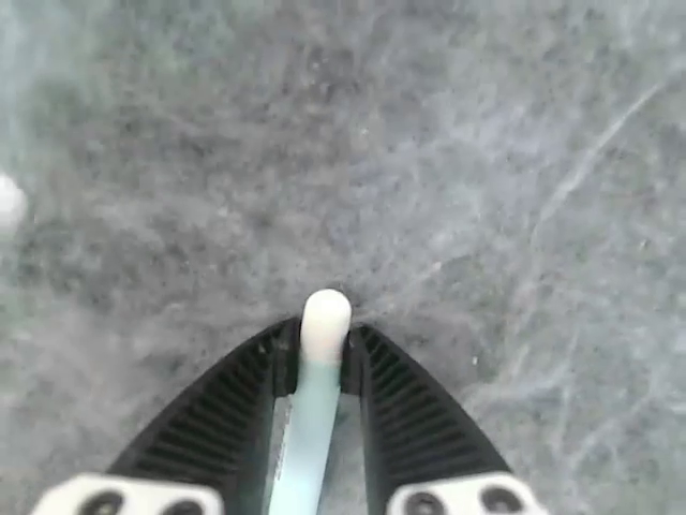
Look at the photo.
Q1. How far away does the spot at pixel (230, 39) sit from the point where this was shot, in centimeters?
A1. Looks like 10.6 cm.

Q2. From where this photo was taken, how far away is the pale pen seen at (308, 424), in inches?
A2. Roughly 4.6 in.

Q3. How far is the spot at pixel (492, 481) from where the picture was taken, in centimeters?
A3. About 7.8 cm.

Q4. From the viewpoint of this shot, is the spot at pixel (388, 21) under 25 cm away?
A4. Yes.

